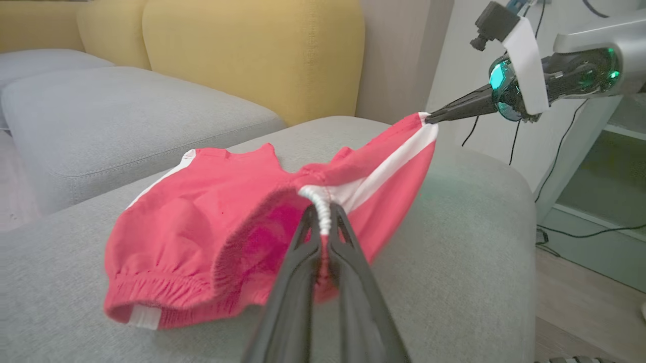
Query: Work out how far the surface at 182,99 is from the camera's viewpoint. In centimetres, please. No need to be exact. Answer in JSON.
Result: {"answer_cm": 68}
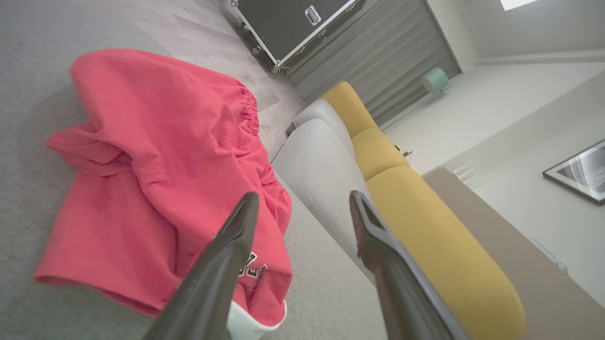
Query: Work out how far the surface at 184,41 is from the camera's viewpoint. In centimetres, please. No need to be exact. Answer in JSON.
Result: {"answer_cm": 124}
